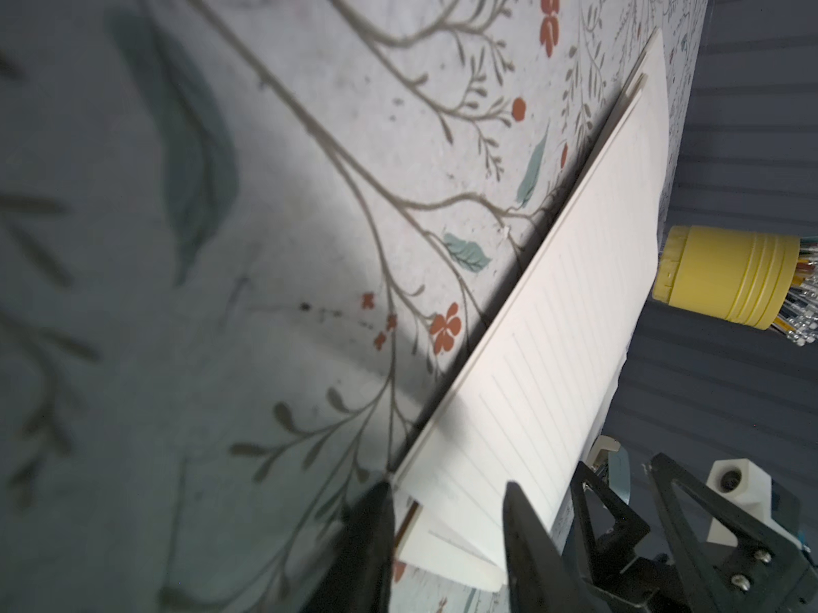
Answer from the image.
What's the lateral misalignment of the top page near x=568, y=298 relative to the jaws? 54 mm to the right
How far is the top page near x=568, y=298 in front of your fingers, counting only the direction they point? 75 mm
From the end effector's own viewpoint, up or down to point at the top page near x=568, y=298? up
